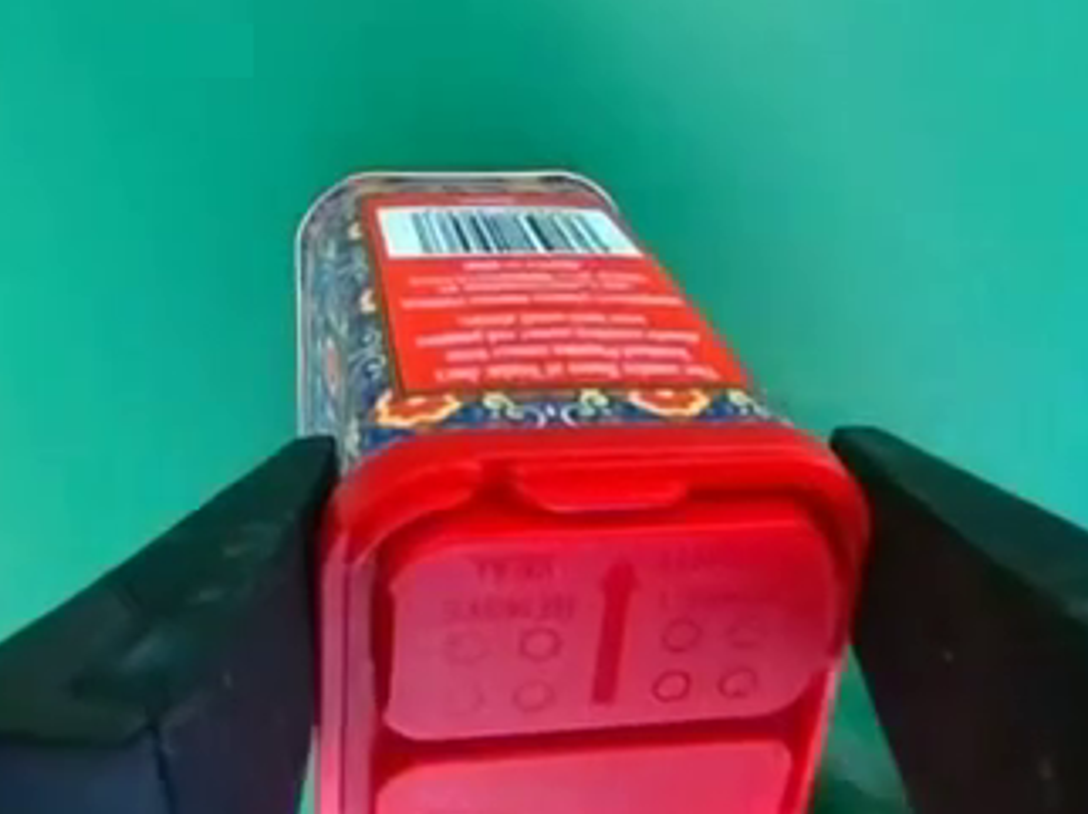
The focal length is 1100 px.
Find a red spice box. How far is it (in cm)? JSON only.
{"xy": [592, 542], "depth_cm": 8.3}
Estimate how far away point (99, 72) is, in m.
0.173
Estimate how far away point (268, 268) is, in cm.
18.2
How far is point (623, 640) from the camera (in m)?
0.087
